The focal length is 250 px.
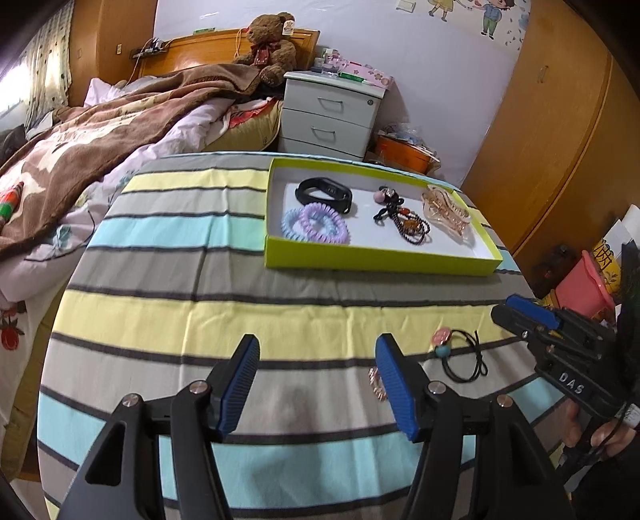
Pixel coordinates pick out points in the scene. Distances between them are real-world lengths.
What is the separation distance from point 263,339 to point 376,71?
4.215 ft

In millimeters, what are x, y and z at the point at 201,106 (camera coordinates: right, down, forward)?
(-361, -528, 574)

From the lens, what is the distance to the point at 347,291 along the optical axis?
0.686 feet

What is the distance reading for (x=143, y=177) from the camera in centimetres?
26.9

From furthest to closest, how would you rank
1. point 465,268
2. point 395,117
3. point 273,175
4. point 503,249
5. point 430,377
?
point 395,117
point 503,249
point 273,175
point 465,268
point 430,377

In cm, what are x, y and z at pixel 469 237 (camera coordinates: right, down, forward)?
(21.9, -5.4, 30.1)

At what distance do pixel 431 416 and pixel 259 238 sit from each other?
205 millimetres

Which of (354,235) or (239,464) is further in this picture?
(354,235)

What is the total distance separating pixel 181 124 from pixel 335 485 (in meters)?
0.761

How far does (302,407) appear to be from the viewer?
0.143 m

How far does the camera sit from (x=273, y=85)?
82.1cm

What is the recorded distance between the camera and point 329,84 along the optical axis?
734 millimetres

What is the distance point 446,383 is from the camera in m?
0.168

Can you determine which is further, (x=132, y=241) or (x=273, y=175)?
(x=273, y=175)

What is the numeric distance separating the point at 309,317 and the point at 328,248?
2.20 inches

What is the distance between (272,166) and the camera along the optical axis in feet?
0.869

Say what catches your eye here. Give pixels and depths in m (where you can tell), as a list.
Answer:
- wristband [324,194]
- clip [377,386]
- tray [376,262]: 0.214 m
- cloth [200,312]: 0.170 m
- hair tie [460,352]

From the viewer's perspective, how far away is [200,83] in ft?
2.179
